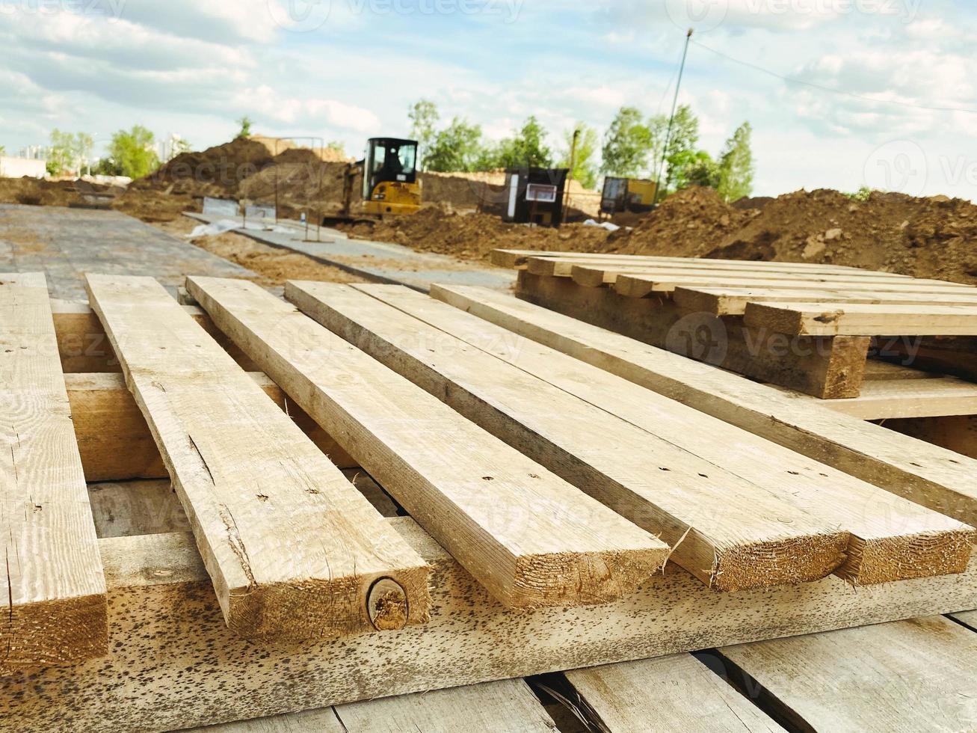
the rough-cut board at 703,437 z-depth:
1.367 meters
